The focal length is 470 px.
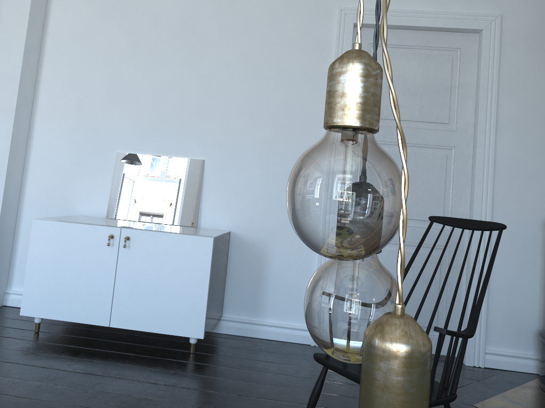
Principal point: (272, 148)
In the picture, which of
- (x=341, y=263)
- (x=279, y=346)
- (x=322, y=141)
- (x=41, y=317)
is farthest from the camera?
(x=279, y=346)

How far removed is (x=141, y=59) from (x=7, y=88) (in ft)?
3.32

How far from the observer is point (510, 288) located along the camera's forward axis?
3213 mm

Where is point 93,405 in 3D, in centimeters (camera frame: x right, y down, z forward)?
(-82, 118, 215)

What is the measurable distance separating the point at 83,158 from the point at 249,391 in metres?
2.15

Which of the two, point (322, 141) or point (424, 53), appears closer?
point (322, 141)

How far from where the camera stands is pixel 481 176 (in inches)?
129

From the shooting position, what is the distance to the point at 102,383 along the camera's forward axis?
7.84 ft

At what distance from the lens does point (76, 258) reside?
9.78 feet

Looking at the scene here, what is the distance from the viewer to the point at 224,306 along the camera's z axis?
3405mm

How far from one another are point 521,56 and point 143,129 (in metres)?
2.84

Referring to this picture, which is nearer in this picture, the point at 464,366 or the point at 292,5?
the point at 464,366

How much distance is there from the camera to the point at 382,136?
3.46m

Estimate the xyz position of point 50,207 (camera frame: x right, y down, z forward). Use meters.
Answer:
(-1.71, 0.46, 3.62)

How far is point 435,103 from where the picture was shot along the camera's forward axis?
3.44 meters

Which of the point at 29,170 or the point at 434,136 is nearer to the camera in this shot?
the point at 434,136

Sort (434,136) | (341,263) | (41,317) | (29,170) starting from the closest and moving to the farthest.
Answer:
(341,263)
(41,317)
(434,136)
(29,170)

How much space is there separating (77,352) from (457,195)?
2.70 metres

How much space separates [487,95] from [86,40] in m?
3.08

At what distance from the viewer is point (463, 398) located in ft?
8.59

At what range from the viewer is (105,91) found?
145 inches

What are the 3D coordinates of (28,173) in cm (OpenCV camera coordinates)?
(-191, 20, 367)

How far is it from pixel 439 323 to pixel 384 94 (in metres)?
1.68
